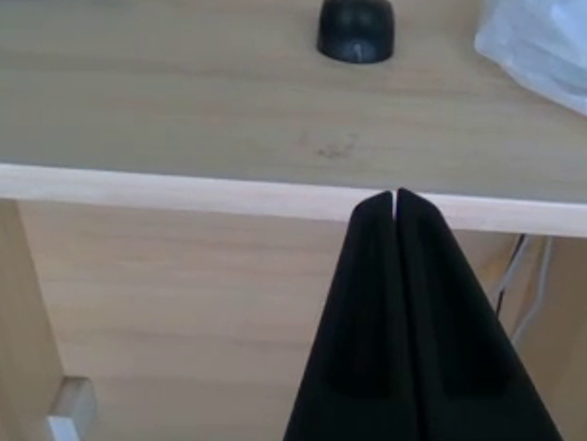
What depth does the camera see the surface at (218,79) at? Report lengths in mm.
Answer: 383 mm
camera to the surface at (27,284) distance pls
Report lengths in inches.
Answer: 36.8 in
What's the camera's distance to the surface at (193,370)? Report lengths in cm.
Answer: 109.0 cm
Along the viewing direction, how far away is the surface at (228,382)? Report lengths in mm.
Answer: 1105 mm
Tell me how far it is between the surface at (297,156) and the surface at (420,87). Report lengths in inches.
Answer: 4.5 in
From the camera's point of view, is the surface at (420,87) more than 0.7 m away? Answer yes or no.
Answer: no
